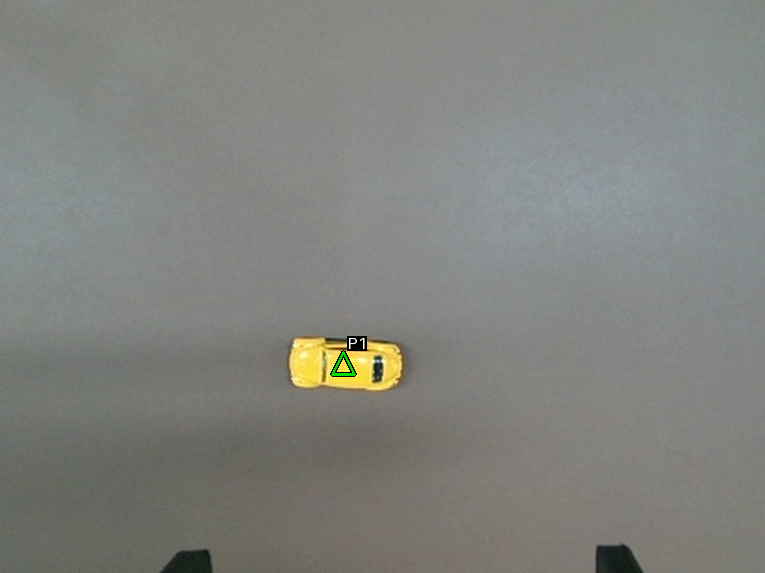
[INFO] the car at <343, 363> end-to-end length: 0.105 m
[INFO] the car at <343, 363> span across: 0.045 m
